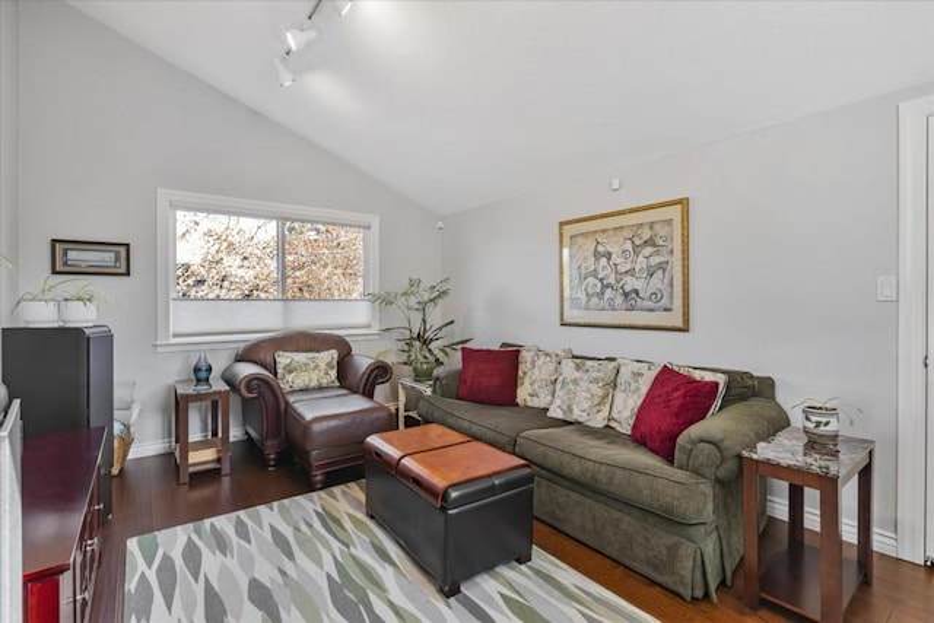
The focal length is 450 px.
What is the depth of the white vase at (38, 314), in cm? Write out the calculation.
Opposite edges: (19, 314), (58, 312)
Physical size ≈ 19.5 cm
Apparent size = √((58 - 19)² + (314 - 312)²) = 39 px
Distance = focal length × physical size / apparent size = 450 × 19.5 / 39 = 225.0 cm
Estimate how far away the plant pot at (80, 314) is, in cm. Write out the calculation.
Opposite edges: (58, 313), (97, 313)
Physical size ≈ 20.9 cm
Apparent size = 97 - 58 = 39 px
Distance = focal length × physical size / apparent size = 450 × 20.9 / 39 = 241.2 cm
